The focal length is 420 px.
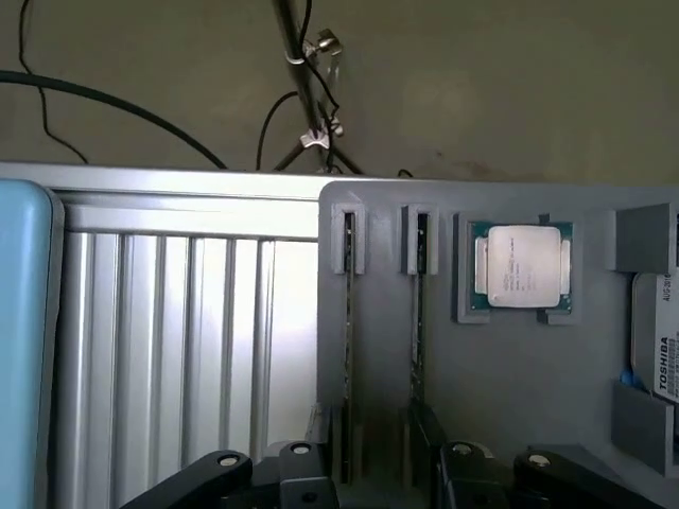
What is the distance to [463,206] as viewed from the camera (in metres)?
0.224

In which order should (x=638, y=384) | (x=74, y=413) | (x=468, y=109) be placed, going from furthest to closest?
(x=468, y=109)
(x=74, y=413)
(x=638, y=384)

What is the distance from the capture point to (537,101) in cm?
108.0

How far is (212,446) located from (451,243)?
176 millimetres

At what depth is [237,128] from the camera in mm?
1082

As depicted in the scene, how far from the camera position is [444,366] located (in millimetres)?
226

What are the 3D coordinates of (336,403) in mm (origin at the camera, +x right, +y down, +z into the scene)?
(-1, 77, 223)

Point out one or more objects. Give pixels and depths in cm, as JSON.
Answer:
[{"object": "CPU", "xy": [522, 267], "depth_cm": 21.2}, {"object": "Toshiba drive", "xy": [660, 338], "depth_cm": 19.9}, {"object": "grey holder tray", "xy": [510, 391], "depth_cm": 22.7}]

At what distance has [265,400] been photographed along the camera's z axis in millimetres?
236

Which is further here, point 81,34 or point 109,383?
point 81,34

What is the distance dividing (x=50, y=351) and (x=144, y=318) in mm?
47

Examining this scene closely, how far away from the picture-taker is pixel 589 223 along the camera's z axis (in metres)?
0.225

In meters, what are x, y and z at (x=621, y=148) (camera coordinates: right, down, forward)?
(0.739, -0.289, 1.080)

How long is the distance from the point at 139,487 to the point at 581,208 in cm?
29.1

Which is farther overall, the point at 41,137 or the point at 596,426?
the point at 41,137

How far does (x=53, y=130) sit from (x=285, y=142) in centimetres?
61.5

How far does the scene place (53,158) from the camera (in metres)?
1.086

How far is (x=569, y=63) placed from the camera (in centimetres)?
108.1
